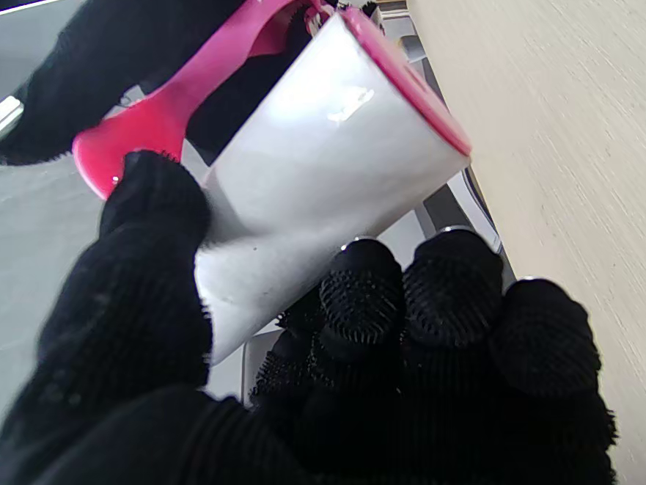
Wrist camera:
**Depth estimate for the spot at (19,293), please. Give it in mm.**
Roughly 579 millimeters.

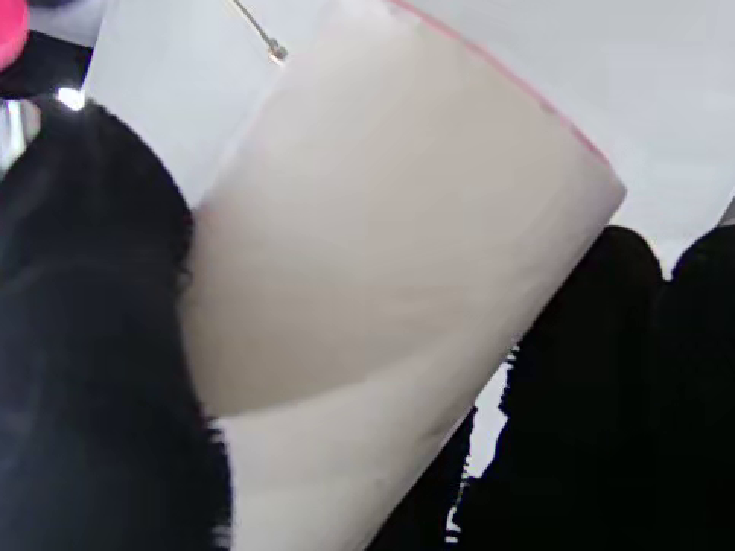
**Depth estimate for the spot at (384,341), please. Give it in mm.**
Roughly 90 millimeters.

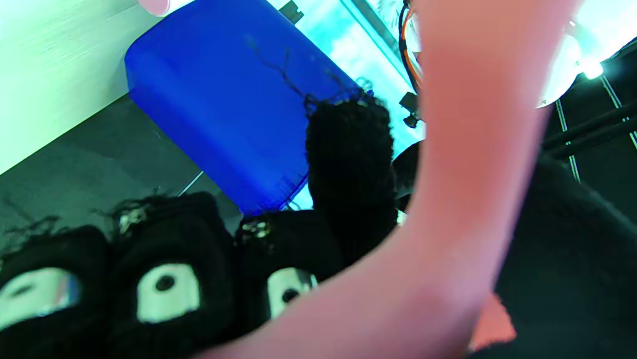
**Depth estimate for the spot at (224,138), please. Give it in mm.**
Roughly 388 millimeters.

